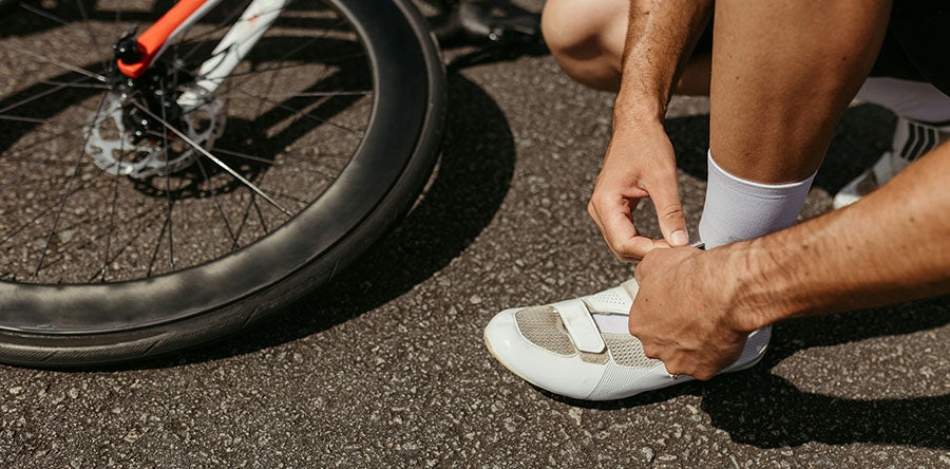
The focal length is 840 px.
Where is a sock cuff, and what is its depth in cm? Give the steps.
Position in the image: (755, 186)
Edge pixels: (708, 175), (806, 192)
Size in the image = √((806 − 708)² + (192 − 175)²) = 99 px
Actual size ≈ 8.4 cm
Depth = focal length × actual size ÷ size in the image = 840 × 8.4 ÷ 99 = 71.3 cm
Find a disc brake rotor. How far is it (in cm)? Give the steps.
Position in the image: (152, 146)
Edge pixels: (86, 147), (223, 131)
Size in the image = √((223 − 86)² + (147 − 131)²) = 138 px
Actual size ≈ 17.1 cm
Depth = focal length × actual size ÷ size in the image = 840 × 17.1 ÷ 138 = 104.1 cm
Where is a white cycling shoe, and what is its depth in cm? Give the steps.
Position in the image: (588, 349)
Edge pixels: (485, 338), (759, 359)
Size in the image = √((759 − 485)² + (359 − 338)²) = 275 px
Actual size ≈ 27.3 cm
Depth = focal length × actual size ÷ size in the image = 840 × 27.3 ÷ 275 = 83.4 cm
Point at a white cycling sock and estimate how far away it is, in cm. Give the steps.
Position in the image: (747, 207)
Edge pixels: (703, 213), (808, 193)
Size in the image = √((808 − 703)² + (213 − 193)²) = 107 px
Actual size ≈ 9.2 cm
Depth = focal length × actual size ÷ size in the image = 840 × 9.2 ÷ 107 = 72.2 cm
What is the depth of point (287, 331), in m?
0.897
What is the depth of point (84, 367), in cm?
83.1
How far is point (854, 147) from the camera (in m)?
1.118
